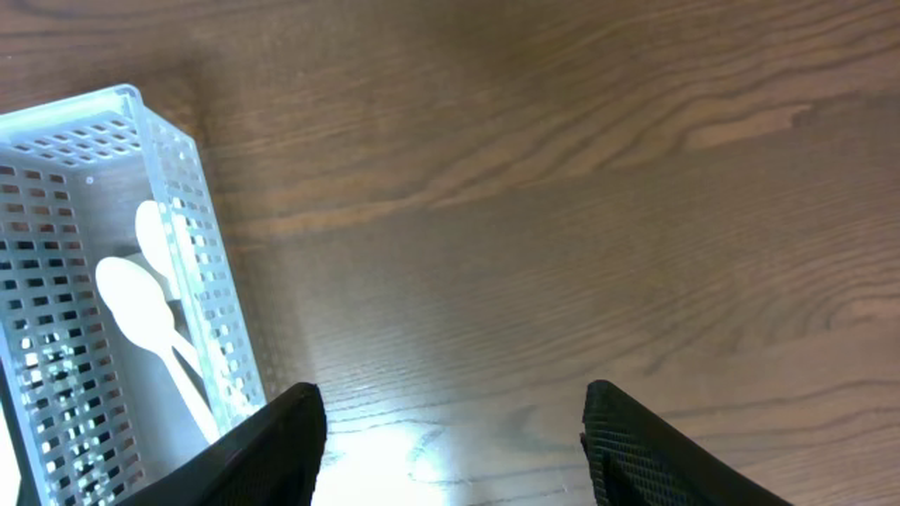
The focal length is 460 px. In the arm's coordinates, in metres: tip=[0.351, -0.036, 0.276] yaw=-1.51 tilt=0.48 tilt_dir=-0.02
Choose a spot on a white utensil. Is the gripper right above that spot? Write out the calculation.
White utensil: at (130, 288)
Where the gripper would land: (432, 308)
Gap right in the image ≈ -0.237 m
Gap up in the image ≈ 0.014 m
Image right, in the arm's axes = (cos(yaw), sin(yaw)) = (cos(-1.51), sin(-1.51)) = (0.061, -0.998)
Image up, in the arm's axes = (-sin(yaw), cos(yaw)) = (0.998, 0.061)
Move = gap right · image right + gap up · image up = -0.237 · (0.061, -0.998) + 0.014 · (0.998, 0.061) = (0.000, 0.237) m
Goal = tip + move = (0.351, -0.036) + (0.000, 0.237) = (0.351, 0.201) m
Length of the move = √(0.000² + 0.237²) = 0.237 m
Lined up (within 0.02 m)? 0.237 ≥ 0.02, so no
